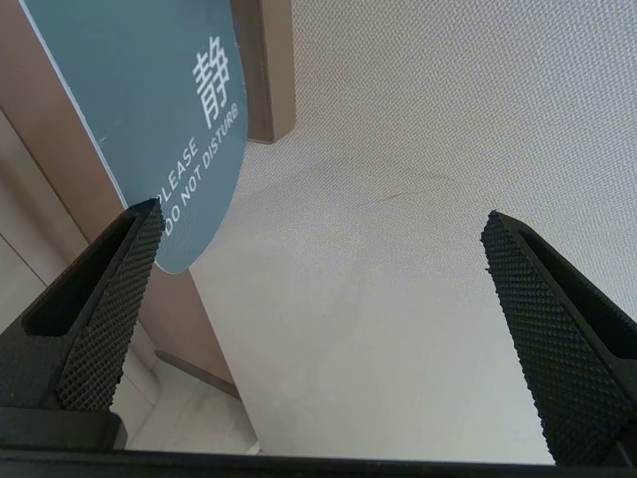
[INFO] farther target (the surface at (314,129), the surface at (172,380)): surface at (172,380)
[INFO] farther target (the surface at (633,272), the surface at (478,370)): surface at (478,370)
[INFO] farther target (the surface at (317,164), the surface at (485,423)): surface at (485,423)
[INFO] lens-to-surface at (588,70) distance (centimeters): 15
